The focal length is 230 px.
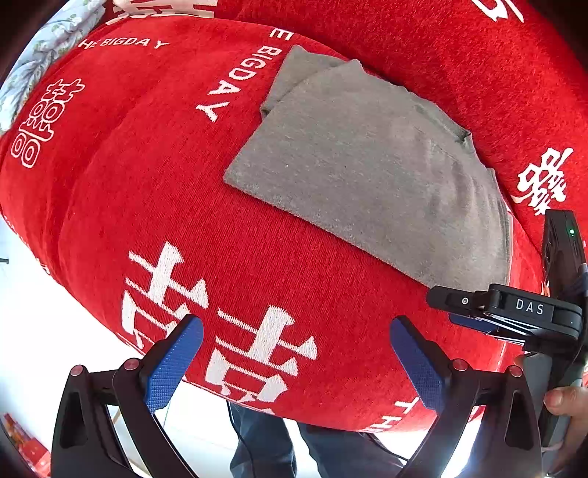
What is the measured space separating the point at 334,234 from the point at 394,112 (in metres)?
0.239

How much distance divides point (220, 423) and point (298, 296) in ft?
3.043

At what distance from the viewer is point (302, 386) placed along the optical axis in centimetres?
24.7

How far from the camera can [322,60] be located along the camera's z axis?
276 mm

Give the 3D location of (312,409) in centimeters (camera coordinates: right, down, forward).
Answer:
(2.4, 22.6, 26.1)

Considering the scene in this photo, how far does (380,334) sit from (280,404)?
0.166m

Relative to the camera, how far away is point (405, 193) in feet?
0.830

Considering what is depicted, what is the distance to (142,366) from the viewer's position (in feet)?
0.207

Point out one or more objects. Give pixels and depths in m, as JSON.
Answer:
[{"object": "red blanket", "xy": [257, 257], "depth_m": 0.234}]

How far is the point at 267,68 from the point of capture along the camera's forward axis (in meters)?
0.278

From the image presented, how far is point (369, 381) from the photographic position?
25.5cm

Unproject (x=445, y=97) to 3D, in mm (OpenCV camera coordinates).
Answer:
(292, -295, 292)

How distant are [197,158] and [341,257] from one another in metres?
0.205

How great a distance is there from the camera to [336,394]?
0.253 m

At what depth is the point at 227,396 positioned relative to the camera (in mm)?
258
